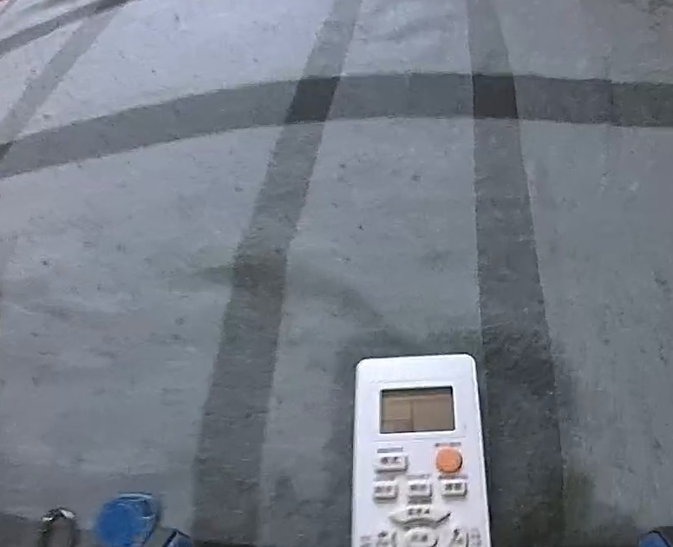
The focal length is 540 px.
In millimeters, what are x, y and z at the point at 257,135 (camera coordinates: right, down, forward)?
(-52, -90, 335)

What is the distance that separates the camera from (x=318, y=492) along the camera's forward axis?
18.9cm

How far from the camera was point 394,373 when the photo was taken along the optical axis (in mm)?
210

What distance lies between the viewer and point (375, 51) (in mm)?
380

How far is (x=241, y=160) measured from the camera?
0.322 metres

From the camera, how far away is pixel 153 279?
27.4 centimetres

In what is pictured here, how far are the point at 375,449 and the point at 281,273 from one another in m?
0.103

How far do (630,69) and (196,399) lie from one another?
358mm

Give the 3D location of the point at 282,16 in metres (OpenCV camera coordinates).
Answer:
(-0.056, -0.236, 0.446)

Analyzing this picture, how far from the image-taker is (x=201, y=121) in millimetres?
358

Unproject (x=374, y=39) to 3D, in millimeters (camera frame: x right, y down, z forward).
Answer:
(23, -186, 393)

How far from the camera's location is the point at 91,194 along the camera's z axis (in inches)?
13.15

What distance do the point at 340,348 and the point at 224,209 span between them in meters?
0.117

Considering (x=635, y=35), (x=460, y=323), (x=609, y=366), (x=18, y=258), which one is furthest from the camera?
(x=635, y=35)

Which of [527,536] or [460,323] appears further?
[460,323]

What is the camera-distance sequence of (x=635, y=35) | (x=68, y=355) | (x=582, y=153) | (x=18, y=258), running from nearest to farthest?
(x=68, y=355) → (x=582, y=153) → (x=18, y=258) → (x=635, y=35)

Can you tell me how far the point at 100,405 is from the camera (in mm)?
232

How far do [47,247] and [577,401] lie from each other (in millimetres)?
315

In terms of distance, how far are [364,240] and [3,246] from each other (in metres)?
0.257

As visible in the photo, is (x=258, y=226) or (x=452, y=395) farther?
(x=258, y=226)

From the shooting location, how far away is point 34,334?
0.268 metres

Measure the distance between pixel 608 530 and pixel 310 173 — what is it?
236 millimetres

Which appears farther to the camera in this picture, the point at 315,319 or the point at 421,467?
the point at 315,319
